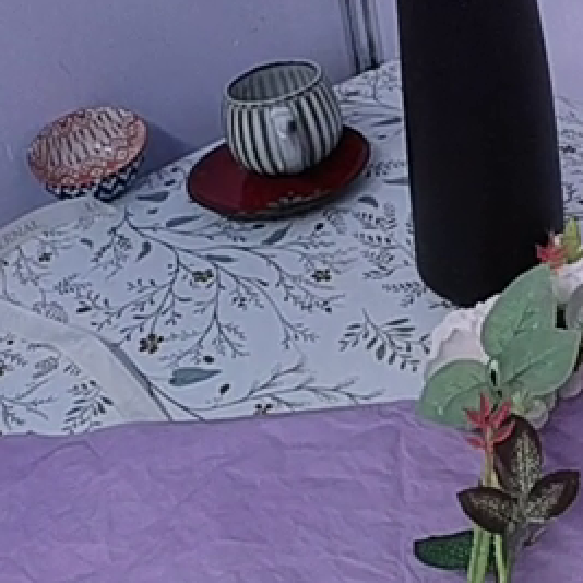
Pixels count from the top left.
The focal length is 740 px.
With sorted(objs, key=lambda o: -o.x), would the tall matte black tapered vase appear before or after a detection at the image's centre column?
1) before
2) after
1
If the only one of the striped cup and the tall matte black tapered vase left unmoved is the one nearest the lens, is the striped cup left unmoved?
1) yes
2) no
2
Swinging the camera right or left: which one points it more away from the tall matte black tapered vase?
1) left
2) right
1
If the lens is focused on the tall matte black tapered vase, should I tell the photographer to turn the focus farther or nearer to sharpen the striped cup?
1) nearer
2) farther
2
